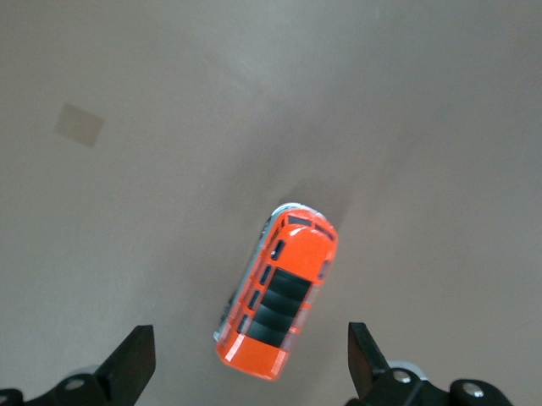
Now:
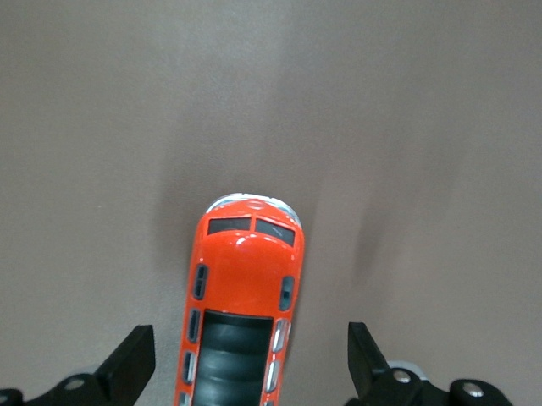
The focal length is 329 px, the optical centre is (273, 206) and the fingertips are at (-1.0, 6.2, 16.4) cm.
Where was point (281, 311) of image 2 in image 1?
[318, 280]
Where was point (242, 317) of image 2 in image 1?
[296, 277]
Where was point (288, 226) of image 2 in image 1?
[331, 232]
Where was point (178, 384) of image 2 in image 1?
[243, 307]
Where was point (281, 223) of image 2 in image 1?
[328, 229]
